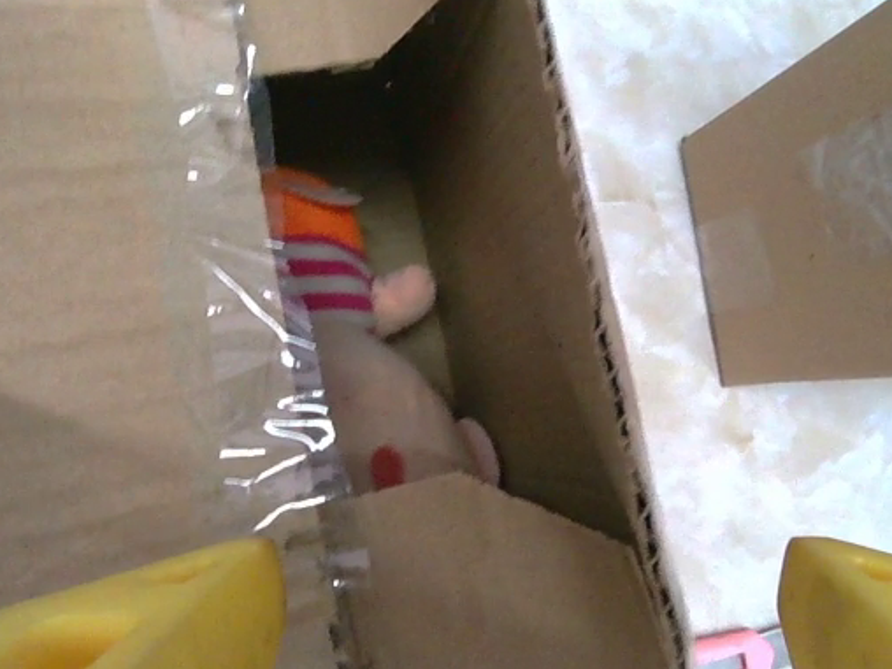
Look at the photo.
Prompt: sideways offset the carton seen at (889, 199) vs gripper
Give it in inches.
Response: right 5.0

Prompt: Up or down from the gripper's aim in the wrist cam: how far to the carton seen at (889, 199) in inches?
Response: up 0.1

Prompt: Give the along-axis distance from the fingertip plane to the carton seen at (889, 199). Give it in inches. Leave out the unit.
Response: 6.6

